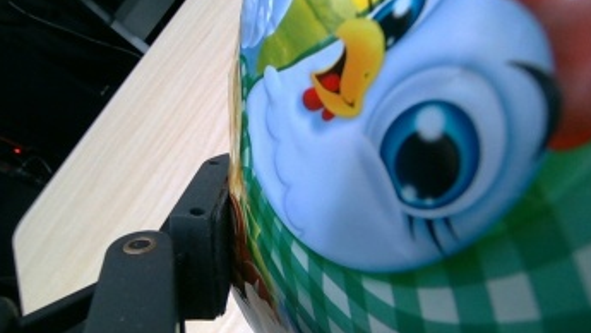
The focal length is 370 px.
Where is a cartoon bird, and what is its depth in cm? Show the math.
Position in the image: (401, 124)
Opposite edges: (280, 219), (542, 29)
Apparent size = √((542 - 280)² + (219 - 29)²) = 324 px
Real size ≈ 5.1 cm
Distance from the camera = focal length × real size / apparent size = 370 × 5.1 / 324 = 5.8 cm
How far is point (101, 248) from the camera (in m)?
0.33
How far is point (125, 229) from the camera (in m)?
0.33
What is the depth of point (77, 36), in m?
1.61
